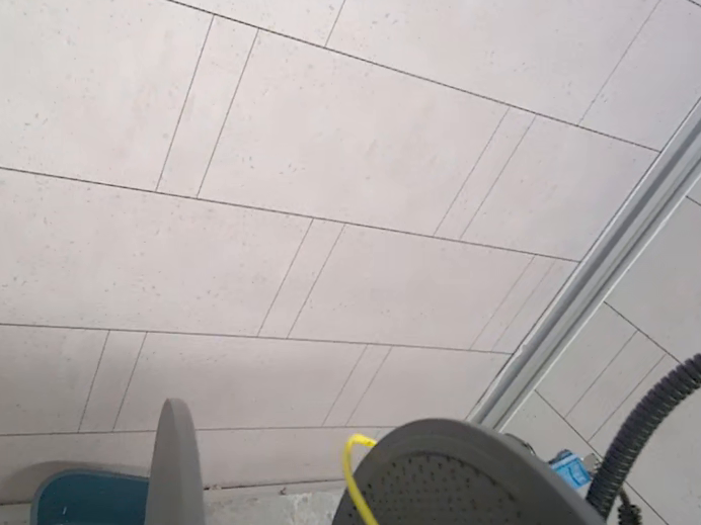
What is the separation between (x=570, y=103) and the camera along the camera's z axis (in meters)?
0.727

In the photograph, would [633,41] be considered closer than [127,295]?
No

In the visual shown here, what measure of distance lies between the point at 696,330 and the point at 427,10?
18.22 inches

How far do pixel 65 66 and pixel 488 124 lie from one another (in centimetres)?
39.4

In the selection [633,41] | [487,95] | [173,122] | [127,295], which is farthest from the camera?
[633,41]

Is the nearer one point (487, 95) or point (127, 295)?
point (127, 295)

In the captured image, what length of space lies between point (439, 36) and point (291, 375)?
0.344m

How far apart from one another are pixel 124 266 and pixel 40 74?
0.171 meters

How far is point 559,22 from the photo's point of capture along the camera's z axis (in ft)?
2.159

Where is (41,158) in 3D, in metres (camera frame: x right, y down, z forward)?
(-0.222, -0.070, 0.456)

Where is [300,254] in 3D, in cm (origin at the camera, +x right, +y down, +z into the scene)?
(-5.3, -0.4, 64.9)

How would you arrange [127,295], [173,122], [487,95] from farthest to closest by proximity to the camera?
[487,95], [127,295], [173,122]

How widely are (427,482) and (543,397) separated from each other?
80.9cm

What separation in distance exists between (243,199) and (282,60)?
111 mm

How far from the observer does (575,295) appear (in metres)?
0.898

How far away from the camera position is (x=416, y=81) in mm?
609

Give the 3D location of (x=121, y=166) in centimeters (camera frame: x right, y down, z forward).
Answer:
(-17.6, -6.8, 49.6)

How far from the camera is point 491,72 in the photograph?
0.648 m

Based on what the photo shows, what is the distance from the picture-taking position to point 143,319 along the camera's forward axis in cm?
58.7

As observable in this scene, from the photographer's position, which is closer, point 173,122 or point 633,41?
point 173,122

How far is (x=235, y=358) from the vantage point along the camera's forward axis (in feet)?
2.231

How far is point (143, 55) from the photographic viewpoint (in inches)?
18.17

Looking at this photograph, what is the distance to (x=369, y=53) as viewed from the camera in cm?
56.7
